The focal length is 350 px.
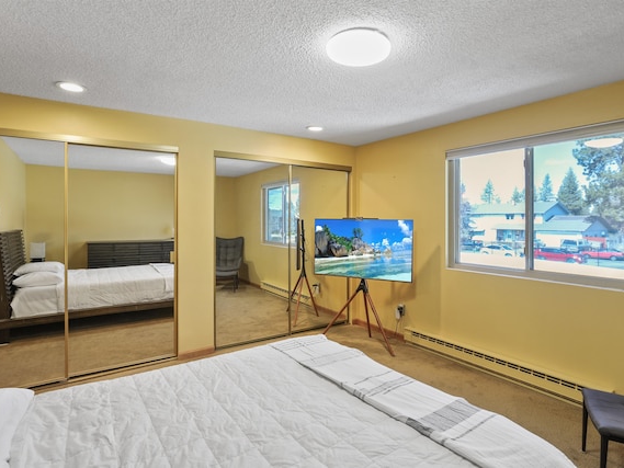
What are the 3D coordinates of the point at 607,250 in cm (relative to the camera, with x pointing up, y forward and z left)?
(-13, 274, -228)

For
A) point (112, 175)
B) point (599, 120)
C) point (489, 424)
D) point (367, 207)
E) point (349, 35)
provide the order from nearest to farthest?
point (489, 424)
point (349, 35)
point (599, 120)
point (112, 175)
point (367, 207)

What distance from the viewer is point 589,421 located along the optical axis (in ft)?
8.20

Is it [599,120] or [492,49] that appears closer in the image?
[492,49]

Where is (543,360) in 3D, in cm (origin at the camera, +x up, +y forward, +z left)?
(-107, 300, -197)

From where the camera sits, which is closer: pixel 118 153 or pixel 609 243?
pixel 609 243

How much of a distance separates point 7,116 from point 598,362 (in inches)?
198

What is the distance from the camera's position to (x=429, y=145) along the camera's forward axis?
3924 millimetres

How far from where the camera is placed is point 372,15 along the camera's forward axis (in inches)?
69.8

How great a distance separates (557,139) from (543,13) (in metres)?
1.48

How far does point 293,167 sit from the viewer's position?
14.3ft

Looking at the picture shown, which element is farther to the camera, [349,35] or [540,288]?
[540,288]

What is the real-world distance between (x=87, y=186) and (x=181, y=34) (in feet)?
6.30

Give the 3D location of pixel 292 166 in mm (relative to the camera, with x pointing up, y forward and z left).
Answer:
(836, 4327, 243)

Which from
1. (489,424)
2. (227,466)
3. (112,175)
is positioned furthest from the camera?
(112,175)

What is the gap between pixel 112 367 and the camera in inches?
130

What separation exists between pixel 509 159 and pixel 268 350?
2.81 meters

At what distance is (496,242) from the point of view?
3.47 metres

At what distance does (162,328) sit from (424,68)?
11.0ft

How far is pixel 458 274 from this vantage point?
12.0ft

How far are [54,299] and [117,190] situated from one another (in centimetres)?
112

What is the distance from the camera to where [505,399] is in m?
2.83

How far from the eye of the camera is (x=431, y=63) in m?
2.30
